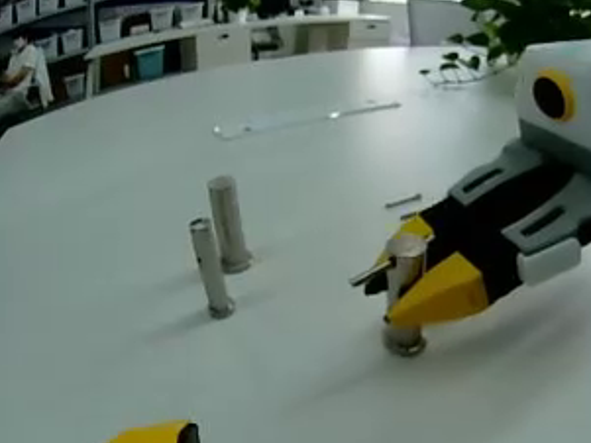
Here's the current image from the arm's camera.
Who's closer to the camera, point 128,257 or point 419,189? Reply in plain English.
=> Point 128,257, by the look of it.
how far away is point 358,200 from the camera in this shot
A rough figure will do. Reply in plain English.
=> Point 358,200 sits about 37 cm away.
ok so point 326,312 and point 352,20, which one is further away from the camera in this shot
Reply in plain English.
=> The more distant is point 352,20.
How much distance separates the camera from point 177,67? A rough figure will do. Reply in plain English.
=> Estimated at 459 cm.
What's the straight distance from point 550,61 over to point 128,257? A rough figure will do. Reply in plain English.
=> 32 cm
